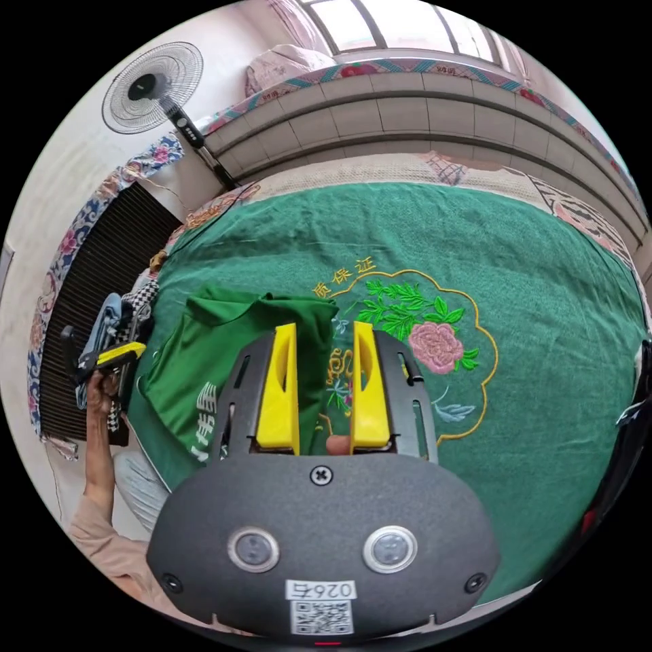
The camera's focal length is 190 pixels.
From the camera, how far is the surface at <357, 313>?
Estimated at 34.1 cm.

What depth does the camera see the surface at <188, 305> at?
Approximately 47.3 cm.

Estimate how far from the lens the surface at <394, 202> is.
That's 39.0 cm.

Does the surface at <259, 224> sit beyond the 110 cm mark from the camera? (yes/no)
no

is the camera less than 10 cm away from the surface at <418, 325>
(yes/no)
no

